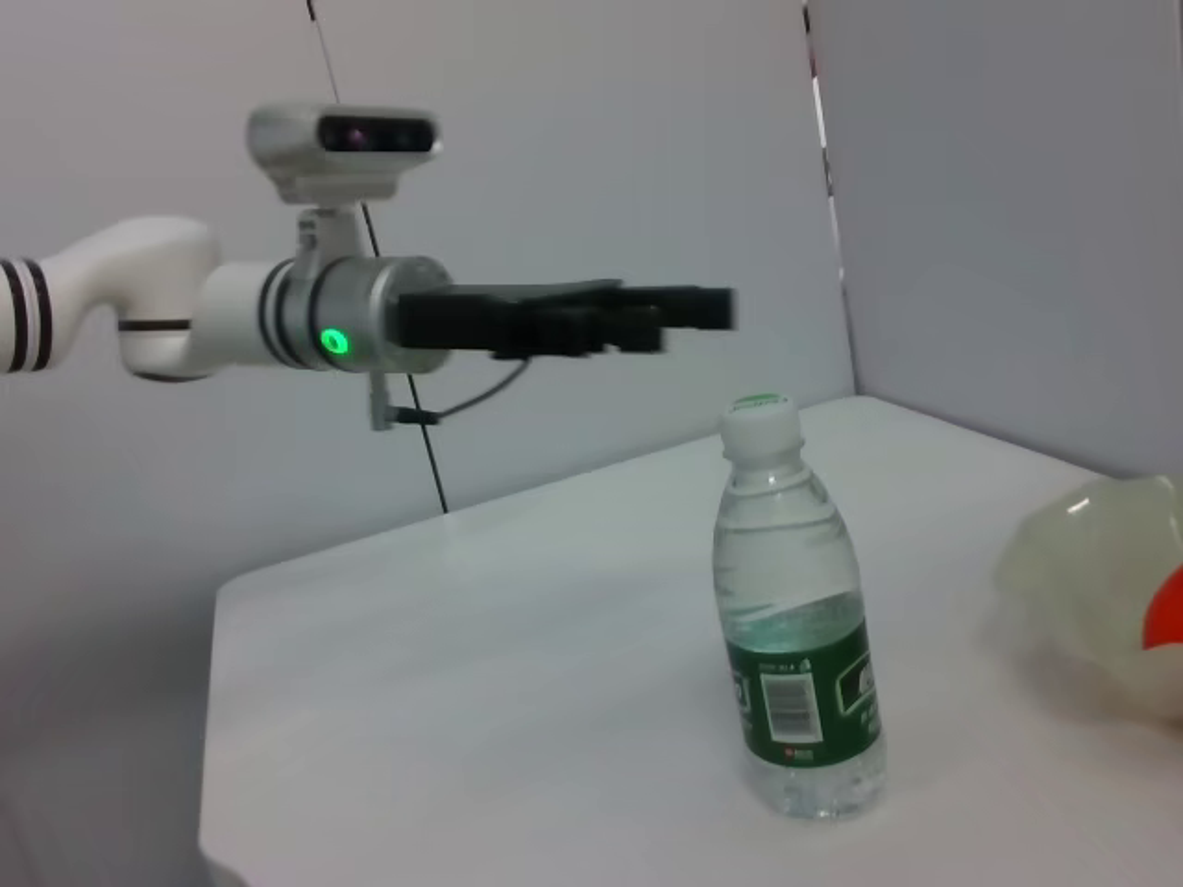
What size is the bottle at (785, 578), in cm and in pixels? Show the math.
True size: about 17.8 cm
Endpoints: (758, 396), (822, 817)
Size in pixels = sqrt((822 - 758)^2 + (817 - 396)^2) = 426 px
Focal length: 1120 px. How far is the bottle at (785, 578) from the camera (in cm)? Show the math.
Distance from the camera = focal length * true size / size in pixels = 1120 * 17.8 / 426 = 46.8 cm
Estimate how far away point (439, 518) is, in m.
0.955
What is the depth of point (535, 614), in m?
0.727
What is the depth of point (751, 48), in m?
0.951
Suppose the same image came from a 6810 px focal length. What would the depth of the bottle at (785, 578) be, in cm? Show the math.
Distance from the camera = focal length * true size / size in pixels = 6810 * 17.8 / 426 = 284.5 cm
